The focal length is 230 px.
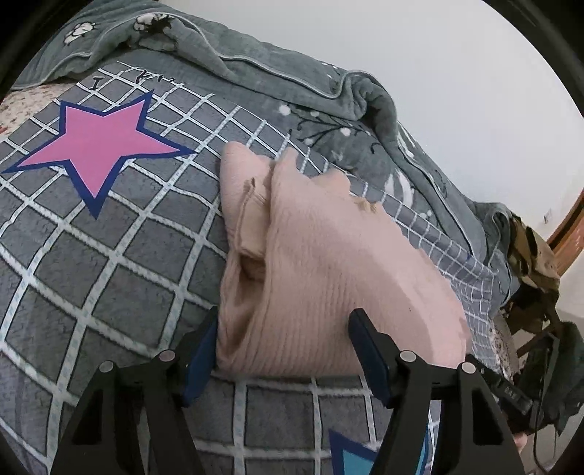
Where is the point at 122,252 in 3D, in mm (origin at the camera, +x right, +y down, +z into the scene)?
(-89, -1, 96)

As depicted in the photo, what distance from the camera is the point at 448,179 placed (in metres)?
0.662

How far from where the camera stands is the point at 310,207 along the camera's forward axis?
0.155m

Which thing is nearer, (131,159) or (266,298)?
(266,298)

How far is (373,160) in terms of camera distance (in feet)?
1.184

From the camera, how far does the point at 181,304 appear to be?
0.102m

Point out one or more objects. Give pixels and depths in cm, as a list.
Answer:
- matt ribbed-knit pink sweater (328, 278): 12.2 cm
- plush grey quilt (255, 73): 26.6 cm

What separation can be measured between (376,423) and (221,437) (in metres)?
0.101

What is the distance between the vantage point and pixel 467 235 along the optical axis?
45.7 cm

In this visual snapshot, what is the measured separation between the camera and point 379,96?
1.026 ft

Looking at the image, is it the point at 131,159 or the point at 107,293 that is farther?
the point at 131,159

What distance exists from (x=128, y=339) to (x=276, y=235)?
0.310 feet

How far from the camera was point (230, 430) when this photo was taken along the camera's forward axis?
0.075m

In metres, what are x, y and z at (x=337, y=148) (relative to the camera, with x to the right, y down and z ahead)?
(0.083, -0.181, 0.348)

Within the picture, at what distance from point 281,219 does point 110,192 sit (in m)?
0.119

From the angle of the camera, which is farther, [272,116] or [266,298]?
[272,116]

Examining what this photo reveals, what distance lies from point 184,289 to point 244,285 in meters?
0.033

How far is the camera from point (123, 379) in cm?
5.5
